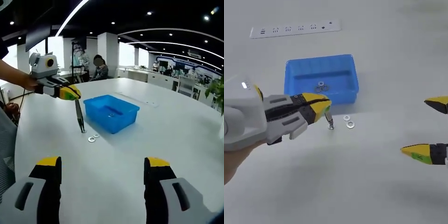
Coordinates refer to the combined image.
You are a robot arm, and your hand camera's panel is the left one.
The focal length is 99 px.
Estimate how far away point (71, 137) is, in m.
0.257
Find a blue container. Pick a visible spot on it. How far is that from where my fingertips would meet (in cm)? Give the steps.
Where the fingertips would meet: pixel (106, 158), depth: about 12.5 cm
Blue container: pixel (112, 112), depth: about 37.9 cm
Forward = object depth - fingertip depth = 37.9 - 12.5 = 25.4 cm
Right of the fingertips: about 3.1 cm
Down from the fingertips: about -6.6 cm
Distance = sqrt(forward^2 + right^2 + down^2) = sqrt(25.4^2 + 3.1^2 + (-6.6)^2) = 26.4 cm
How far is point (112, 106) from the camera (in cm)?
40.5
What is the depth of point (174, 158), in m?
0.176
